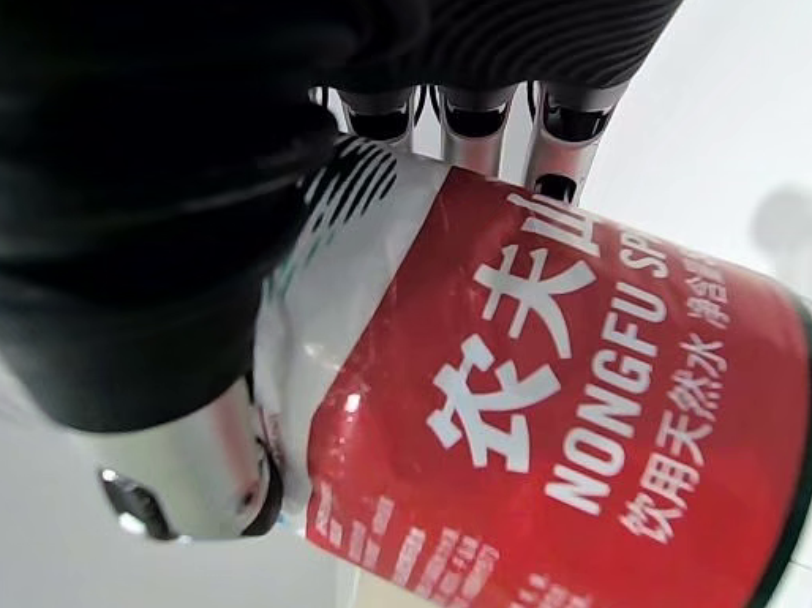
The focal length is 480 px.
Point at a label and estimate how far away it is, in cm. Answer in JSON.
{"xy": [567, 412], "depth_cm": 7.6}
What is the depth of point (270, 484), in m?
0.082
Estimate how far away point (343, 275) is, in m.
0.083
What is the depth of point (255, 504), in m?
0.081
